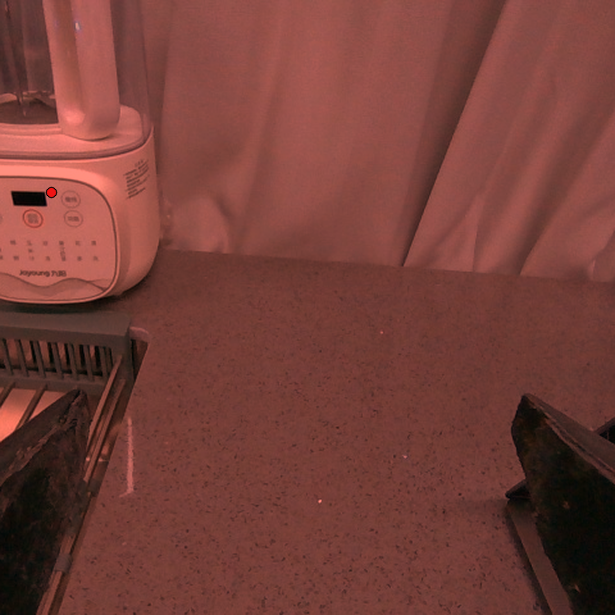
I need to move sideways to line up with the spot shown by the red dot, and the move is 19.0 cm left.
